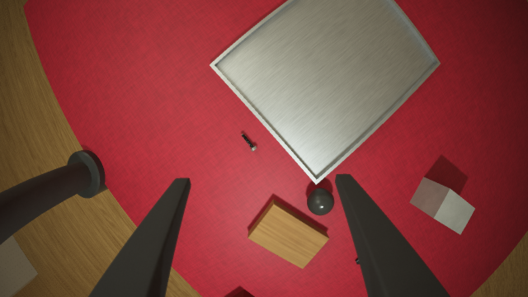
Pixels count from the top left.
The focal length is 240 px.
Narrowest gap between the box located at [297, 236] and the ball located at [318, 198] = 2 centimeters
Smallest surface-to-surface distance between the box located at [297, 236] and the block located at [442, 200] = 16 centimeters
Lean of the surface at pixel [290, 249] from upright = 90°
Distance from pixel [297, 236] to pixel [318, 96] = 22 centimeters
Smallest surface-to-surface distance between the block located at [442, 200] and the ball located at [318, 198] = 16 centimeters
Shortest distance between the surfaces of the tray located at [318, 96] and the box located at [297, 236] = 6 centimeters
